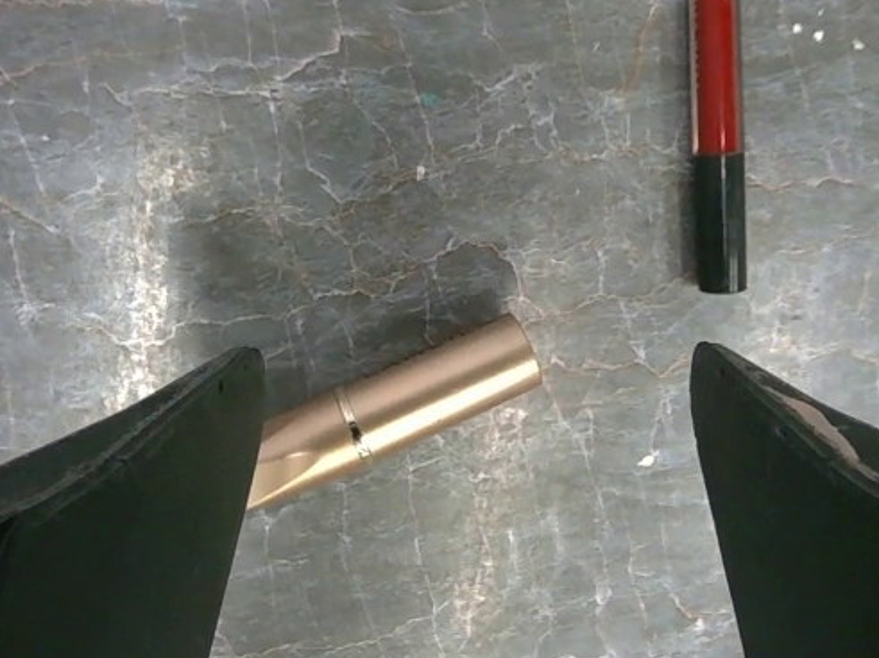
If the picture were flipped upside down, would the rose-gold tube at (403, 403) be above the red-black pencil at (716, 97)?
Answer:
yes
Which way could the red-black pencil at (716, 97) slide in the image and risk hitting the rose-gold tube at (403, 403), right or left?
Answer:
left
Suppose someone exchanges the positions of the red-black pencil at (716, 97) and the rose-gold tube at (403, 403); where would the rose-gold tube at (403, 403) sit relative to the red-black pencil at (716, 97) in the photo, right or left?
Answer:
right
